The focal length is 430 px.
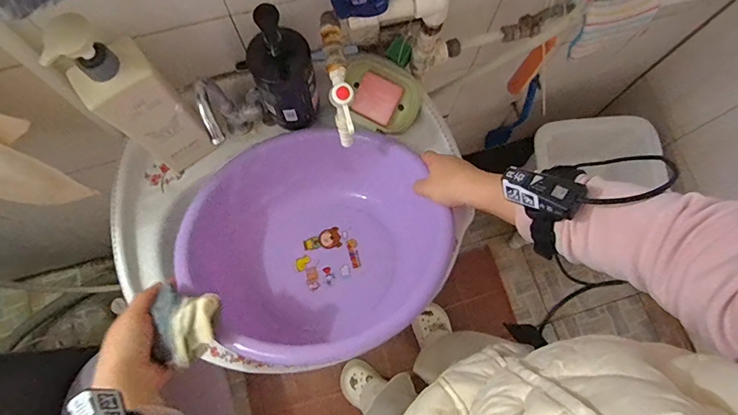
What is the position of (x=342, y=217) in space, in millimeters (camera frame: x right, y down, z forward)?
(-40, 16, 661)

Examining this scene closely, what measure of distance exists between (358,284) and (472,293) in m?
0.877

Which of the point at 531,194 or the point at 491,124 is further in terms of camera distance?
the point at 491,124

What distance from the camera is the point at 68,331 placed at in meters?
1.192

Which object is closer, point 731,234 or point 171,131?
point 731,234

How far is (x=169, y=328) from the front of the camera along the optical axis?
437 mm

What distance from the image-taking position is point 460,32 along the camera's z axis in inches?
27.45

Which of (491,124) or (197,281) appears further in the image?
(491,124)

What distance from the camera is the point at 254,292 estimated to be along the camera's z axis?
597 mm

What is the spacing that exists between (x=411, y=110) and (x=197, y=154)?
0.327m

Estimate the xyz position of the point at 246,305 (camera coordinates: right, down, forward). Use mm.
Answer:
(-165, 133, 582)

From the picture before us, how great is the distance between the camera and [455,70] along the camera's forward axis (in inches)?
31.97

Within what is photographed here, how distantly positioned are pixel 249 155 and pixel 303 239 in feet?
0.483

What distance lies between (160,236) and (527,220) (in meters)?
0.509

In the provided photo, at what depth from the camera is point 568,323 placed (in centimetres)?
131.7

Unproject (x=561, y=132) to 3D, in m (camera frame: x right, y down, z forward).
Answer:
(0.484, -0.188, 1.086)

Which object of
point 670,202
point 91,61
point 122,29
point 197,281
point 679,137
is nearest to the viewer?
point 670,202

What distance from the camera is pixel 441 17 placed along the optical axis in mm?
549

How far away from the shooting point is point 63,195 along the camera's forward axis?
562 millimetres

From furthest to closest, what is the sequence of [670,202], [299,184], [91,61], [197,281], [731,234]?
[299,184] > [197,281] > [91,61] > [670,202] > [731,234]

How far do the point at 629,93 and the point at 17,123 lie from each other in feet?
4.215

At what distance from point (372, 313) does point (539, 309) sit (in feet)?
3.209

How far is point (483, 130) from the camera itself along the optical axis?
1.307m
